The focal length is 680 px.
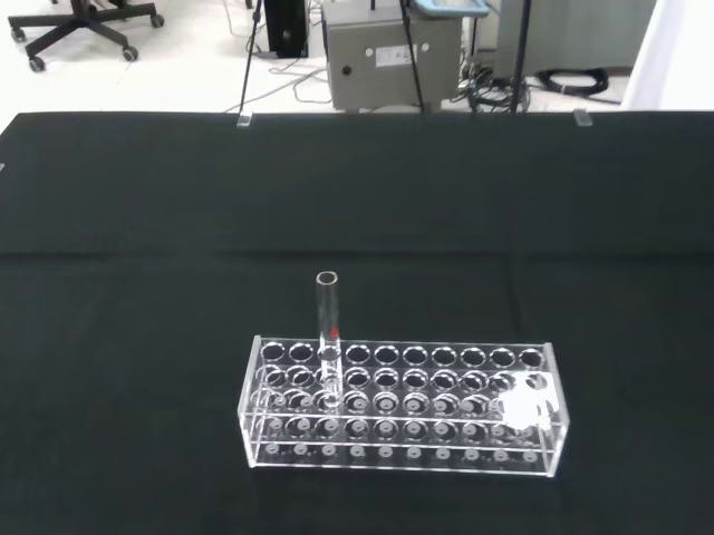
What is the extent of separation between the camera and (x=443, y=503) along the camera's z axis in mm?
540

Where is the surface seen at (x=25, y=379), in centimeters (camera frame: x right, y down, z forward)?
(-31.2, 10.4, 64.1)

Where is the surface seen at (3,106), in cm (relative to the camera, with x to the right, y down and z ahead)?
(-128.0, -58.5, 247.1)

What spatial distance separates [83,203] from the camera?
2.817 feet

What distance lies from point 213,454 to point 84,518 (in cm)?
10.7

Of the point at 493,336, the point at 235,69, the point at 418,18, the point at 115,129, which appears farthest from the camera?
the point at 235,69

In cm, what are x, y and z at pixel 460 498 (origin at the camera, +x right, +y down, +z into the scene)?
(7.9, 18.3, 54.3)

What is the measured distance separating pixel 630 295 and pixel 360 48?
5.028 feet

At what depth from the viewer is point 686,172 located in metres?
0.906

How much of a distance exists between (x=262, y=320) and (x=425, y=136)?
423 millimetres

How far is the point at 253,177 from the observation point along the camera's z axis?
35.49 inches

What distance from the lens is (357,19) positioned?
6.707 ft

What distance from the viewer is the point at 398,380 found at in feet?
1.840

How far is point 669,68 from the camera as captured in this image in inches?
63.81

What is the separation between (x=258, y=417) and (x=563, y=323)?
329mm

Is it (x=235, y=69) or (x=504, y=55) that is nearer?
(x=504, y=55)

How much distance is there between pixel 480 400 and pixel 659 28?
140.8cm

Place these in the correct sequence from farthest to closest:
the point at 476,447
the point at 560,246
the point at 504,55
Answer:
the point at 504,55, the point at 560,246, the point at 476,447

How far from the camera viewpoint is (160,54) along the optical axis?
2.834m

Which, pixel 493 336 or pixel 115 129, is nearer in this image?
pixel 493 336

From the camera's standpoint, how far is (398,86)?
2.154 m

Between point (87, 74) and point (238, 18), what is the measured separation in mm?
770

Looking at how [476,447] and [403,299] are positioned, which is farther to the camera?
[403,299]
